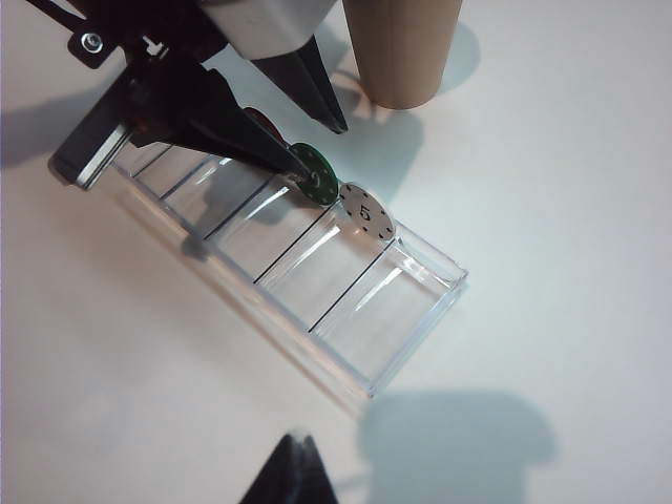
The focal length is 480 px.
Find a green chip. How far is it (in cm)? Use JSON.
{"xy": [320, 189], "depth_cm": 26.8}
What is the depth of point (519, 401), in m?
0.225
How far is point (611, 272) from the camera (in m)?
0.247
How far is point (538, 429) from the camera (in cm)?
21.9
